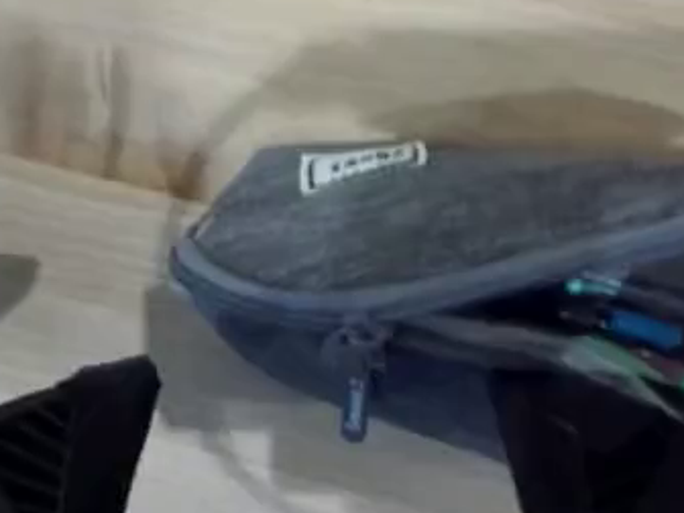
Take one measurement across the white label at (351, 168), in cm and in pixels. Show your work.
Actual size: about 3.9 cm
Edges: (300, 174), (426, 160)
Size in the image = sqrt((426 - 300)^2 + (174 - 160)^2) = 127 px
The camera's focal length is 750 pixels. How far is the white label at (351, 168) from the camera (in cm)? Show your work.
Depth = focal length * actual size / size in the image = 750 * 3.9 / 127 = 23.0 cm
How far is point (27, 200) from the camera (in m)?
0.274
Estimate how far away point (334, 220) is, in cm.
21.9
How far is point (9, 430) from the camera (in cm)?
15.1
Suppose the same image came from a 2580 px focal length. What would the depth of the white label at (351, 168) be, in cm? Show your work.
Depth = focal length * actual size / size in the image = 2580 * 3.9 / 127 = 79.2 cm
